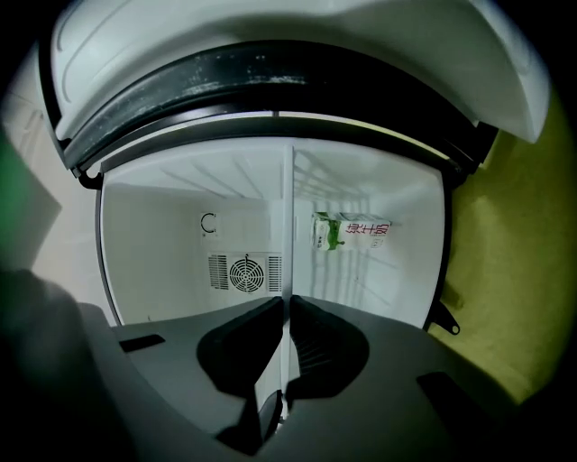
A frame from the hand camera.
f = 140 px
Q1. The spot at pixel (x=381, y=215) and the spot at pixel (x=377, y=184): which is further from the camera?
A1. spot at pixel (x=381, y=215)

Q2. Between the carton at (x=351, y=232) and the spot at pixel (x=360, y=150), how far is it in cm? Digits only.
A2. 11.6

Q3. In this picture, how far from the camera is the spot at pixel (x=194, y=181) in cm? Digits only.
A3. 15.0

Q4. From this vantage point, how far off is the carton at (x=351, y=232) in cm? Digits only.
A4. 18.2

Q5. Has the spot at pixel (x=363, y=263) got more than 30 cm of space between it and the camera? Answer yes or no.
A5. No.

